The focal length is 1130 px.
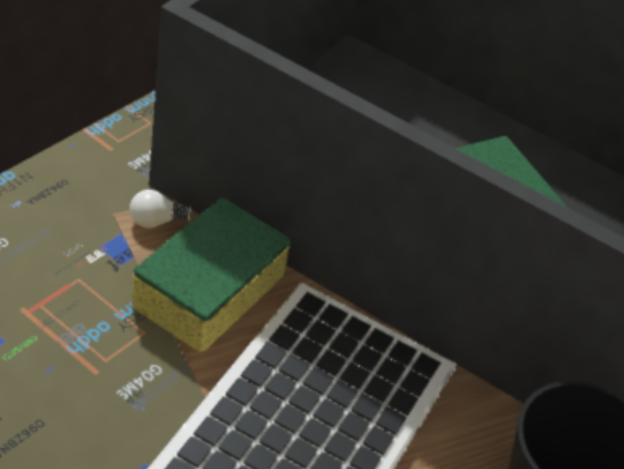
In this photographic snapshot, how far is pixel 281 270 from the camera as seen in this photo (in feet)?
2.77

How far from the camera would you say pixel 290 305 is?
2.695 ft

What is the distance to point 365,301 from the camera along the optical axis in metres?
0.84

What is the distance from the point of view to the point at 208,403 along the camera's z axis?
2.467 feet

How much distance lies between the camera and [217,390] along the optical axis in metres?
0.76

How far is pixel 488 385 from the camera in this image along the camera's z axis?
81.6cm

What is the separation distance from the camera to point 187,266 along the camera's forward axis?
2.613 ft
